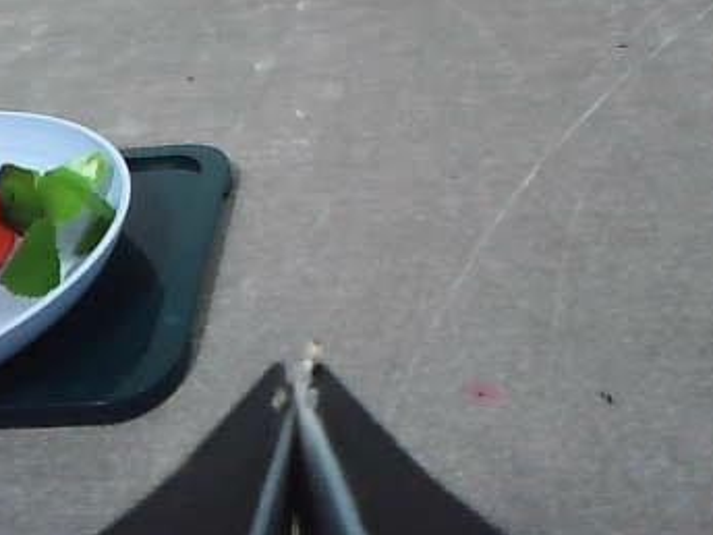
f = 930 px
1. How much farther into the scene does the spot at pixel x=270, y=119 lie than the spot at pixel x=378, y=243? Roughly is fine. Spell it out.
nine centimetres
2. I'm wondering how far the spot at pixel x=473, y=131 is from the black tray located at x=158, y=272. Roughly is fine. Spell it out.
sixteen centimetres
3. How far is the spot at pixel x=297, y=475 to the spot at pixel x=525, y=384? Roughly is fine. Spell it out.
nineteen centimetres
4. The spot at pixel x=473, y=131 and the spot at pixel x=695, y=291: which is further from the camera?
the spot at pixel x=473, y=131
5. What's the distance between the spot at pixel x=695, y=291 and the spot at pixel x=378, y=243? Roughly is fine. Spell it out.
eleven centimetres
